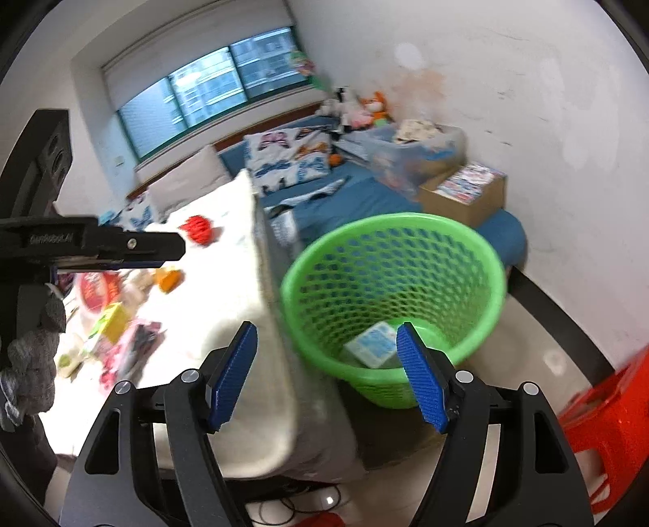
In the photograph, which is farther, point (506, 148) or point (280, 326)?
point (506, 148)

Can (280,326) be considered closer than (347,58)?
Yes

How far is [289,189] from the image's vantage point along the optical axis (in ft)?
4.805

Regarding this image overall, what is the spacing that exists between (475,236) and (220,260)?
368mm

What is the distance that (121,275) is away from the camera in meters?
0.334

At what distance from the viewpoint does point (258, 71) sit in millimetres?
1907

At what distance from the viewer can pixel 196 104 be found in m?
1.918

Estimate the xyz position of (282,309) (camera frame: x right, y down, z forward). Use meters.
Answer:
(-0.052, 0.056, 0.287)

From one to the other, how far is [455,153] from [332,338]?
82.8 centimetres

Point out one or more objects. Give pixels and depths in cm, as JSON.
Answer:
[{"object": "carton", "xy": [375, 345], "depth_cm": 39.0}, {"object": "basket", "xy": [482, 259], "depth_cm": 26.7}]

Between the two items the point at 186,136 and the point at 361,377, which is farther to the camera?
the point at 186,136

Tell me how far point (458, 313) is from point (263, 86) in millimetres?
2629

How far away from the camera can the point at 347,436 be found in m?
0.317

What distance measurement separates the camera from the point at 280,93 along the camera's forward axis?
203.2cm

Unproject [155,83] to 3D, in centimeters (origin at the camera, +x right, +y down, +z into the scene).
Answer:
(-176.0, -183.1, 159.8)

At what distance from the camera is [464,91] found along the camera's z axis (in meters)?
0.649

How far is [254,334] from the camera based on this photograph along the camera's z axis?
11.4 centimetres

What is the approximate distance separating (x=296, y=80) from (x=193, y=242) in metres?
2.461
